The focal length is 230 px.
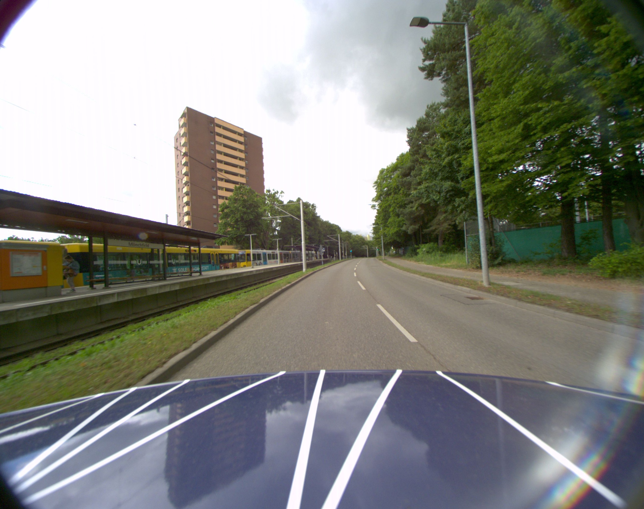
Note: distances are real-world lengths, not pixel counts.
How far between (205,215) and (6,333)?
6513 centimetres

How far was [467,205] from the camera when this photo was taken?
1161 centimetres

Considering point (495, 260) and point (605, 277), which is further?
point (495, 260)

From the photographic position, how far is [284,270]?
29851 millimetres

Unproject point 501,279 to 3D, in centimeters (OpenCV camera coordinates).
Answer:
(791, 100, 1005)

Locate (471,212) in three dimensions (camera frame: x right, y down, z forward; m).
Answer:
(7.76, -2.31, 11.80)

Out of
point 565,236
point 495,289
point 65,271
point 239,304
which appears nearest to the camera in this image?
point 239,304

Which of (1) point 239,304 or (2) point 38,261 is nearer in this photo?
(1) point 239,304

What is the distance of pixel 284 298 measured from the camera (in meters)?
9.05

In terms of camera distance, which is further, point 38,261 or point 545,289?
point 38,261

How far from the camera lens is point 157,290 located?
9833 mm

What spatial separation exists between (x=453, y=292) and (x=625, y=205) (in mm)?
6454

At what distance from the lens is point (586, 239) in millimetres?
10754

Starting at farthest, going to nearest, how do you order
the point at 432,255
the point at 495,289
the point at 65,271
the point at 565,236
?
the point at 432,255 → the point at 565,236 → the point at 65,271 → the point at 495,289

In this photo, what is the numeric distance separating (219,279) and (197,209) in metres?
58.1

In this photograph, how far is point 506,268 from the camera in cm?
1192

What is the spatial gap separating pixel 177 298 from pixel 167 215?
1588cm

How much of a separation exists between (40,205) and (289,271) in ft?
83.2

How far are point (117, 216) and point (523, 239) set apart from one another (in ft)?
68.6

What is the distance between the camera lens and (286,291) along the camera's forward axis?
10421mm

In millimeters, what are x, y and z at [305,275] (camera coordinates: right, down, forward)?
(-1363, 1418, 17117)

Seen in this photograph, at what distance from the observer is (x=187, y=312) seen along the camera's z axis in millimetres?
9625

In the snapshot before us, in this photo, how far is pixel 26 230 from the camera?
8147 mm
